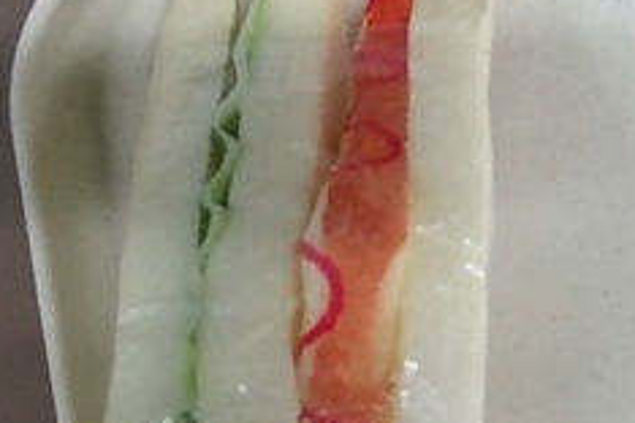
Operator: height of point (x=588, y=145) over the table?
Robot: 0 cm
